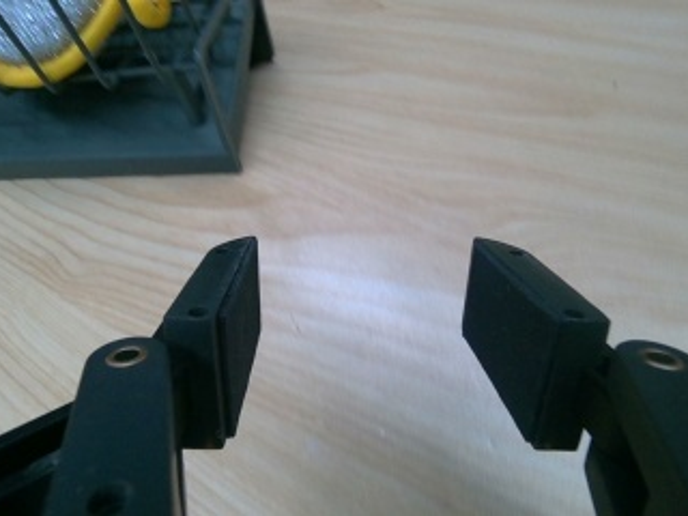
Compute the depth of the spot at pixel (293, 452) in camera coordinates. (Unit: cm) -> 14.8 cm.
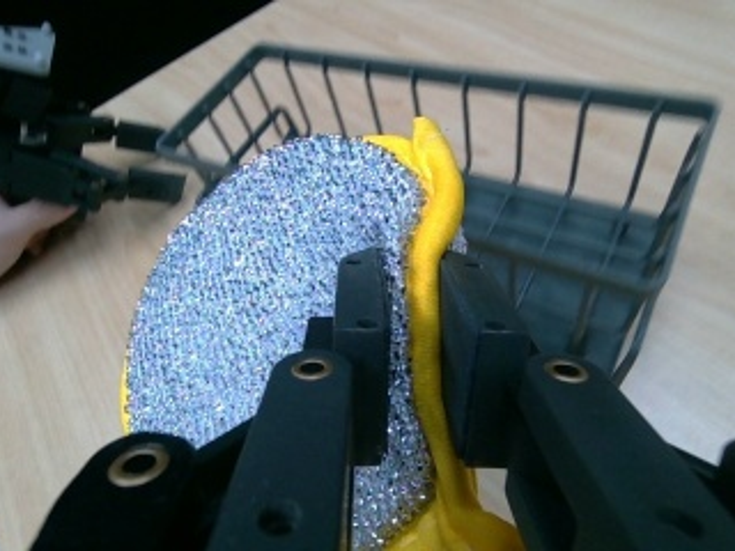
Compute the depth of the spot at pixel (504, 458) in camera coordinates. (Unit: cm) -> 8.1 cm.
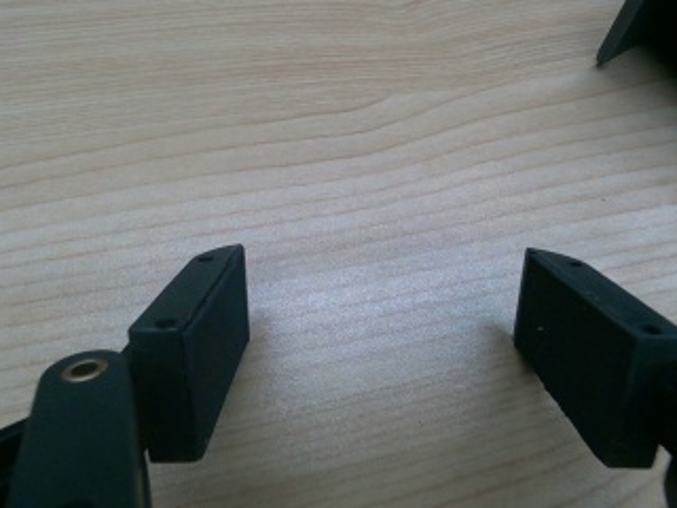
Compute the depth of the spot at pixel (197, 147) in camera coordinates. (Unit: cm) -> 13.8 cm.
